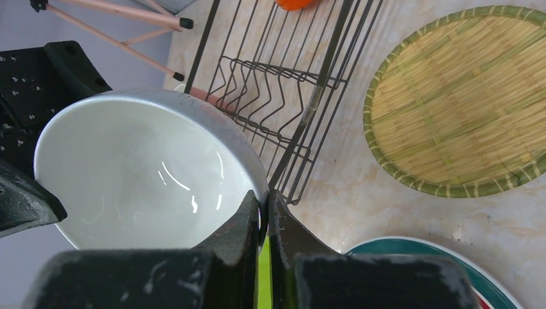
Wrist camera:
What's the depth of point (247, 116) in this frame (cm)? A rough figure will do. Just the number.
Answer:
51
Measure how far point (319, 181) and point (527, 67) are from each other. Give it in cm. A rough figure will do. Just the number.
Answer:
24
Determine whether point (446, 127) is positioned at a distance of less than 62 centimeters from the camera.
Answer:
Yes.
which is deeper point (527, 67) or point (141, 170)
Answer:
point (527, 67)
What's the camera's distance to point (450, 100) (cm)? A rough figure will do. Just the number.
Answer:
27
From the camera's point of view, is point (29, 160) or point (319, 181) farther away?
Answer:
point (319, 181)
